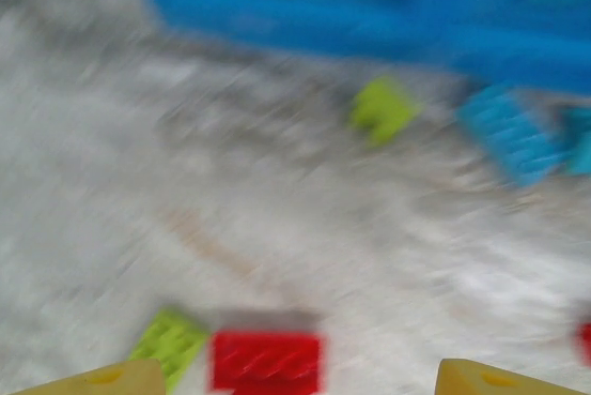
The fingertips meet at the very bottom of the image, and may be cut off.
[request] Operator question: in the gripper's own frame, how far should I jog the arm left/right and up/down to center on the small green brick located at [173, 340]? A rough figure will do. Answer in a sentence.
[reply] Aligning the claw with the small green brick located at [173, 340] in the tool frame takes 3 inches left and 4 inches down.
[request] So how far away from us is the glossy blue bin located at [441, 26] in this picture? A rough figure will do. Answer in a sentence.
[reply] The glossy blue bin lies at roughly 8 inches from the camera.
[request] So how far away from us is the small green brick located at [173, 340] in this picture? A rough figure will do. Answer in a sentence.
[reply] The small green brick located at [173, 340] lies at roughly 9 inches from the camera.
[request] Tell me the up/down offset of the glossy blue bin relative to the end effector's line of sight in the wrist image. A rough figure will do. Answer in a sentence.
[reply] Aligning the fingers with the glossy blue bin, as seen in the wrist camera, takes a vertical move of 3 inches up.
